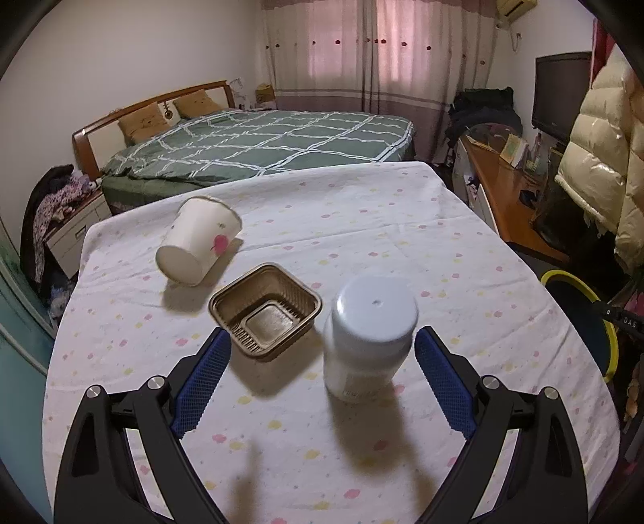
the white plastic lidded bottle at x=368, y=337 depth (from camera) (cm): 9.7
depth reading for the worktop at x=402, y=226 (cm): 29.7
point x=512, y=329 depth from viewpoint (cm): 18.0
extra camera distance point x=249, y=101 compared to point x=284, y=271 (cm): 258.5
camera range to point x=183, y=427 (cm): 5.7
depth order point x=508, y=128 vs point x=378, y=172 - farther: point x=508, y=128
